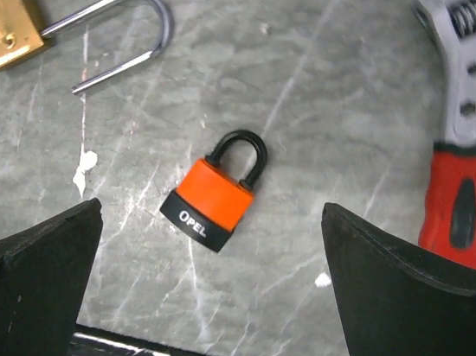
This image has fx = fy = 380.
(1) Calling sorted(objects, key=lambda o: o.y) on pixel coordinates with y pointing down, which is last, the padlock at column 205, row 206 or the black shackle at column 239, row 135?
Solution: the padlock
(2) If rows were numbered upward starting from the bottom edge, which of the black shackle at column 239, row 135 or the padlock at column 205, row 206 would be in a higher-numbered row?
Solution: the black shackle
